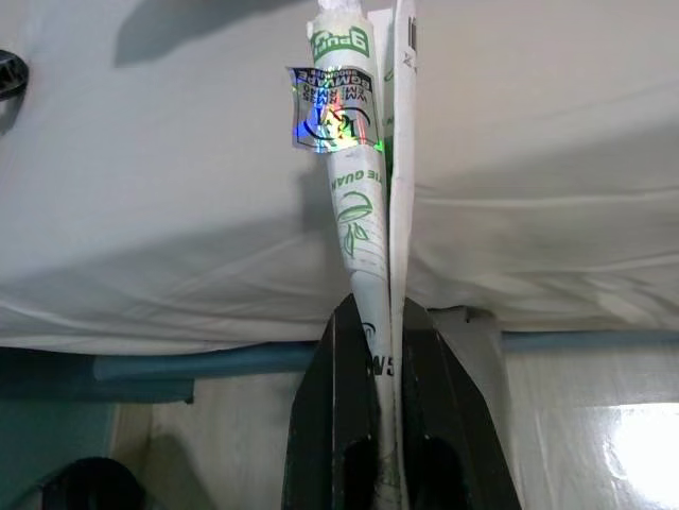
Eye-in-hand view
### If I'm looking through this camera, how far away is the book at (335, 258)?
There isn't a book in this view.

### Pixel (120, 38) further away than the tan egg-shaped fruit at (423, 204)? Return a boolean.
I can't spot any tan egg-shaped fruit.

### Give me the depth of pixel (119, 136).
Pixel (119, 136) sits about 9.0 inches away.

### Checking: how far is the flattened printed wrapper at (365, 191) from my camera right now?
It's roughly 3.3 inches from the lens.

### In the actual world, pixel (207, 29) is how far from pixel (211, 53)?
They're about 0.7 inches apart.

